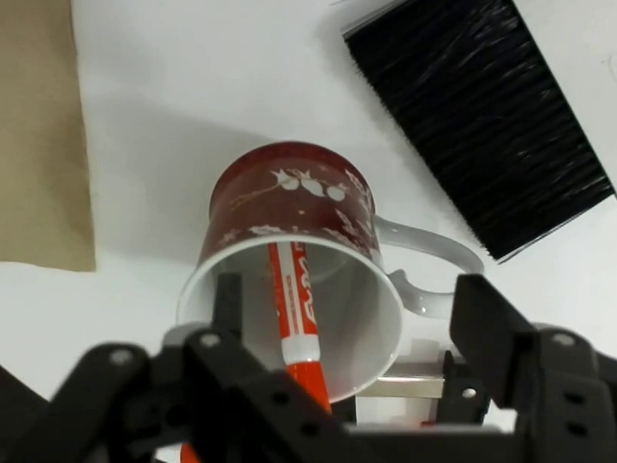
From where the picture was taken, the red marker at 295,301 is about 25 centimeters away.
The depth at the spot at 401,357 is 36 centimeters.
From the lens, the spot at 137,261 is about 32 centimeters away.
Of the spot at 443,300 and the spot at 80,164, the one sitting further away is the spot at 80,164.
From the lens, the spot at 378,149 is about 29 centimeters away.
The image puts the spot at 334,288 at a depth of 30 centimeters.
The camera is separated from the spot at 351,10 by 25 centimeters.
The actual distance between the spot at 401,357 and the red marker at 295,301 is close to 14 centimeters.
